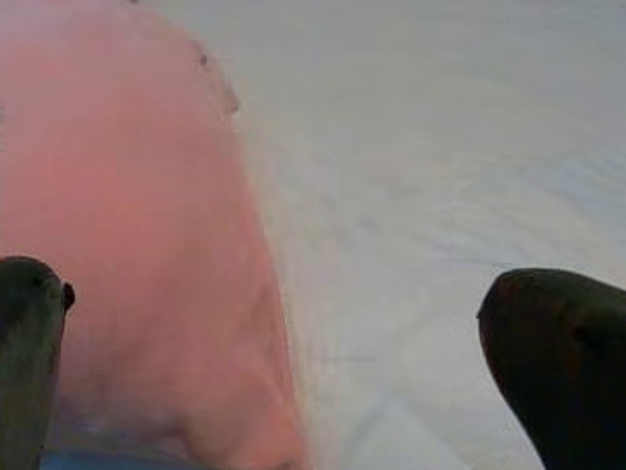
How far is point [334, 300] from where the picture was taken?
44 cm

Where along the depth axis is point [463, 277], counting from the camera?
47 cm

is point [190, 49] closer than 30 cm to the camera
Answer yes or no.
No

